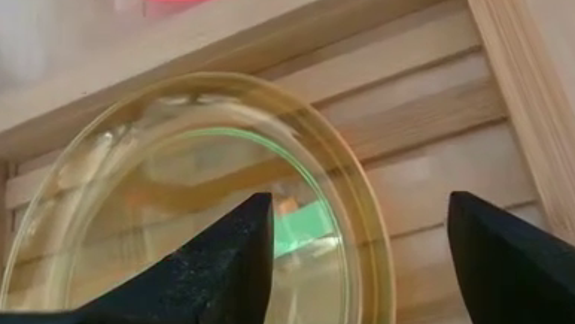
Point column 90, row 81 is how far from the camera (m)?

0.200 metres, roughly.

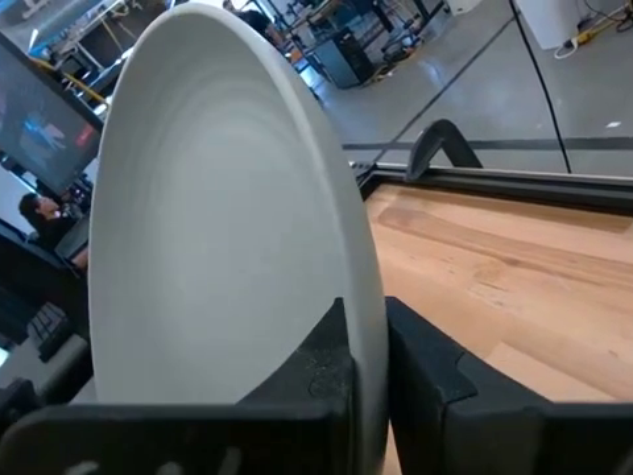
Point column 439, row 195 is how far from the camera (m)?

0.497 metres, roughly.

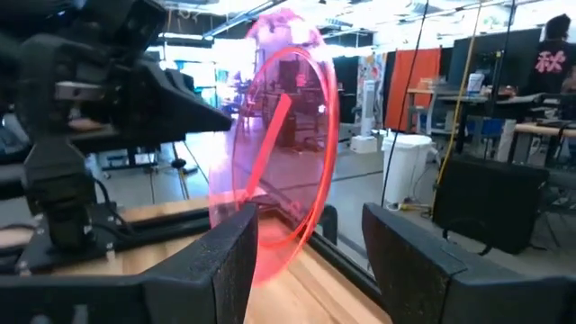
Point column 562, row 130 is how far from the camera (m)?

1.781 metres, roughly.

